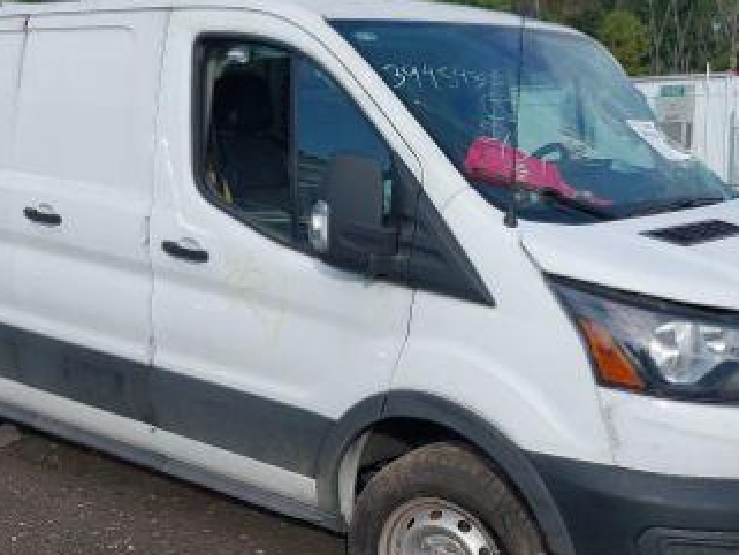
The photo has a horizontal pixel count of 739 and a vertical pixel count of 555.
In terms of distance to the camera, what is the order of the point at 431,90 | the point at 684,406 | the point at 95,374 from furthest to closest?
the point at 95,374 → the point at 431,90 → the point at 684,406

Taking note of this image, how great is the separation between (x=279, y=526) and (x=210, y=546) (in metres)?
0.38

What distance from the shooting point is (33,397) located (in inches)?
219

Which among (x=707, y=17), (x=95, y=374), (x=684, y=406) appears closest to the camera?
(x=684, y=406)

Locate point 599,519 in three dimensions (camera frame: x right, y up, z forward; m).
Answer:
(0.68, -0.71, 3.67)

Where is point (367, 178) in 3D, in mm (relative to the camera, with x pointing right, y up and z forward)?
(-7, 308, 3948)

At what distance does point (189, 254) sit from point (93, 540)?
1423mm

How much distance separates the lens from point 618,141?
4.76m

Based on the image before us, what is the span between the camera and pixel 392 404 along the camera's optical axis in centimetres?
411

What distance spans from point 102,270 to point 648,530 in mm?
2480

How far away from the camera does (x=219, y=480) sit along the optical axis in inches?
192

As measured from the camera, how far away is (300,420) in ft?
14.5

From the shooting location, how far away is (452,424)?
13.0ft

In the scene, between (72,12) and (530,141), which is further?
(72,12)

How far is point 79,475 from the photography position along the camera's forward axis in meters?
6.21

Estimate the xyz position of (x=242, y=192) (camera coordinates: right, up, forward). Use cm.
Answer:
(-46, 31, 462)

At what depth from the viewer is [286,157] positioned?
14.8 ft

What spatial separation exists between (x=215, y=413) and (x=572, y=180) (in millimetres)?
1572

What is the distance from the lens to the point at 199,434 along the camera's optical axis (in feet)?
15.8

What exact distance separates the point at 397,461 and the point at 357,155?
1024 mm

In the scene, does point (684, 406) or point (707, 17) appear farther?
point (707, 17)

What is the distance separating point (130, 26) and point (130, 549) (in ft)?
6.92

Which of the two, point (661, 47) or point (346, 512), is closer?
point (346, 512)
